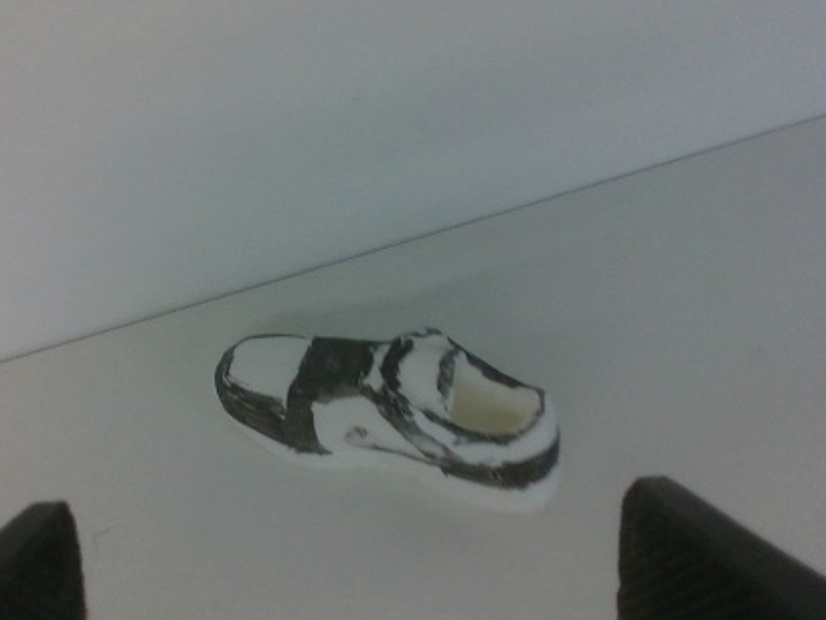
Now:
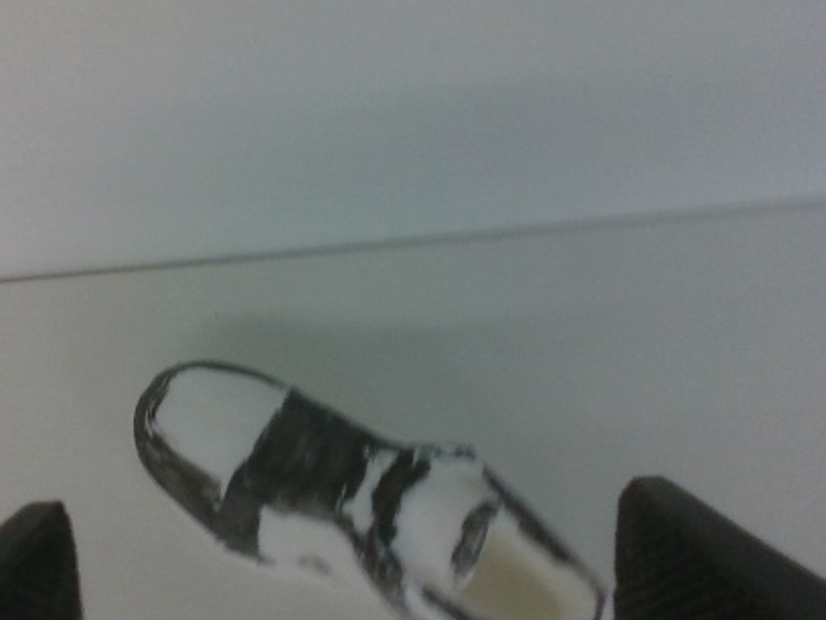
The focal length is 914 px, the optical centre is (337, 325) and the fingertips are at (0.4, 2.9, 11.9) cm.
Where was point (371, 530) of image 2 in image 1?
[383, 386]
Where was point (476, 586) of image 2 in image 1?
[459, 410]
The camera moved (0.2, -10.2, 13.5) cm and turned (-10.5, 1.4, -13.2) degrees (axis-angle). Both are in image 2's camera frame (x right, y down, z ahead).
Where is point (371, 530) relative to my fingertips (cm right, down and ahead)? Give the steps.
In image 1: (383, 386)
Lens distortion: small
With the camera's turn undone = (383, 386) rotated by (10.5, -1.4, 13.2) degrees = (365, 226)
Shift in y = 226 - 530 = -304 px
Pixels from centre = 226 - 325 = -99 px
Depth = (focal length × move down - pixels from centre × move ahead) / shift = (914 × (-10.2) - (-99) × 13.5) / (-304) = (-9322.8 - (-1336.5)) / (-304) = -7986.3 / (-304) = 26.3 cm
Right of the camera = (x - centre x) × depth / focal length = (371 - 337) × 26.3 / 914 = 1.0 cm
Down from the camera = (y - centre y) × depth / focal length = (530 - 325) × 26.3 / 914 = 5.9 cm
From the fingertips = (right, down, depth) - fingertips = (1.0, 5.9, 26.3) - (0.4, 2.9, 11.9) = (0.6, 3.0, 14.4) cm
Between the fingers? no
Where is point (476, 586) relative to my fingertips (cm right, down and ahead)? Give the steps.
In image 1: (459, 410)
Lens distortion: small
With the camera's turn undone = (459, 410) rotated by (10.5, -1.4, 13.2) degrees = (433, 266)
Shift in y = 266 - 586 = -320 px
Pixels from centre = 266 - 325 = -59 px
Depth = (focal length × move down - pixels from centre × move ahead) / shift = (914 × (-10.2) - (-59) × 13.5) / (-320) = (-9322.8 - (-796.5)) / (-320) = -8526.3 / (-320) = 26.6 cm
Right of the camera = (x - centre x) × depth / focal length = (476 - 337) × 26.6 / 914 = 4.0 cm
Down from the camera = (y - centre y) × depth / focal length = (586 - 325) × 26.6 / 914 = 7.6 cm
From the fingertips = (right, down, depth) - fingertips = (4.0, 7.6, 26.6) - (0.4, 2.9, 11.9) = (3.6, 4.7, 14.7) cm
Between the fingers? no
